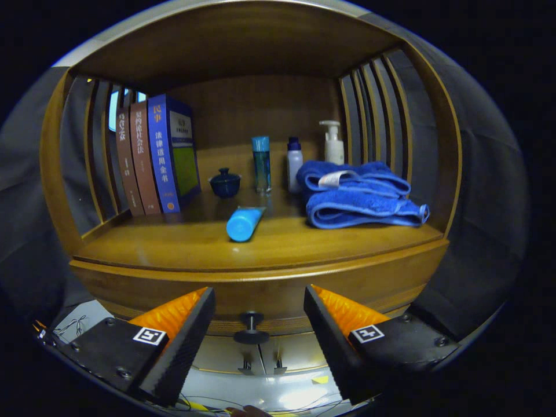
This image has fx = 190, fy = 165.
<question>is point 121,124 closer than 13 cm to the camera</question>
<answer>nope</answer>
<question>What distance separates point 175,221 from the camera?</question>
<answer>29.0 cm</answer>
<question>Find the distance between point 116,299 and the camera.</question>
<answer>15.5 cm</answer>
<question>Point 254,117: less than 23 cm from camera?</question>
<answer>nope</answer>
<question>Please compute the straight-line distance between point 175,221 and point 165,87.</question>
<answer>46.6 cm</answer>
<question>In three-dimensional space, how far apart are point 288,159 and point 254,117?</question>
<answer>18.3 cm</answer>
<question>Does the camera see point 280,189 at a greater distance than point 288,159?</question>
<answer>yep</answer>
